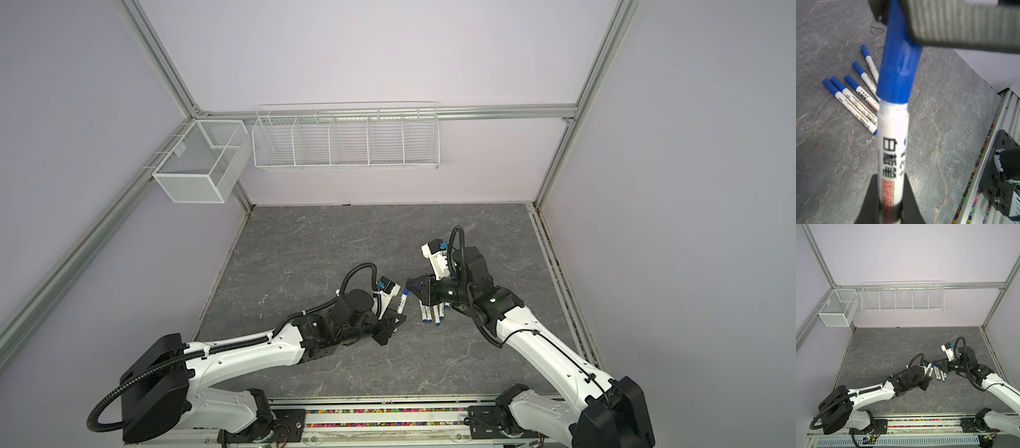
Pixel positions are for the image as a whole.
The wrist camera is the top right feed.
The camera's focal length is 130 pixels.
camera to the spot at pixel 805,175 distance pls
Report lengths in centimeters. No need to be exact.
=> 16 centimeters
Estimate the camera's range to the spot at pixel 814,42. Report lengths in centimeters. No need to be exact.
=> 25 centimeters
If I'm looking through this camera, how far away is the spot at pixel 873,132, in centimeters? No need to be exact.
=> 22 centimeters
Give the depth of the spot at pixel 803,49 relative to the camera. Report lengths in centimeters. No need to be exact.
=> 23 centimeters
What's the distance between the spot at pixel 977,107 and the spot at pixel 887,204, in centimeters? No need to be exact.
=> 41 centimeters
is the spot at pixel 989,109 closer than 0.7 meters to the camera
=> yes
